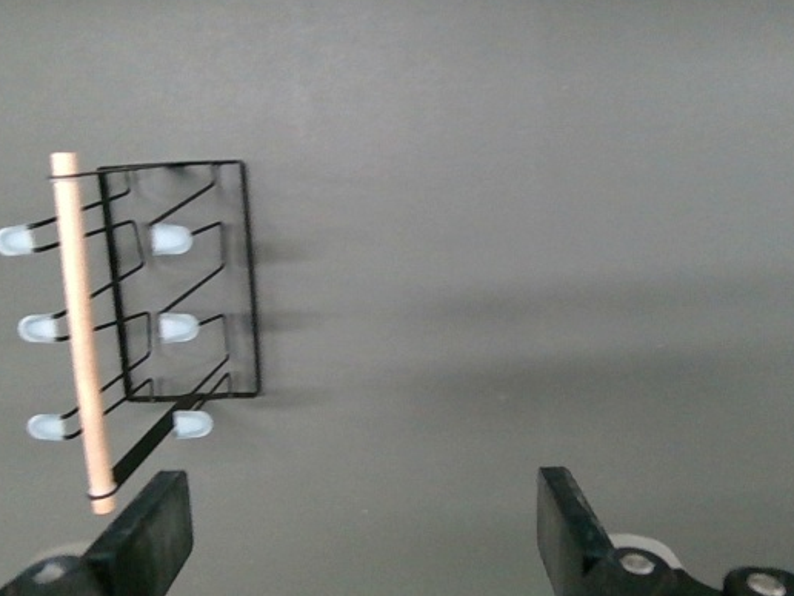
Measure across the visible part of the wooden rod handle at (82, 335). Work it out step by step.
Actual span ≈ 25.1 cm
Endpoints: (61, 153), (104, 513)
Span in the image = √((104 − 61)² + (513 − 153)²) = 363 px
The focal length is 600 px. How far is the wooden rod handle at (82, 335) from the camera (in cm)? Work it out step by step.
Distance = focal length × actual span / span in the image = 600 × 25.1 / 363 = 41.5 cm
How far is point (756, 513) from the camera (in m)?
0.599
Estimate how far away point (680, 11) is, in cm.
50.7
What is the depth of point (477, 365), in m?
0.572
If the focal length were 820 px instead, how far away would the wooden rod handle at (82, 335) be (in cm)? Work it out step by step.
Distance = focal length × actual span / span in the image = 820 × 25.1 / 363 = 56.7 cm
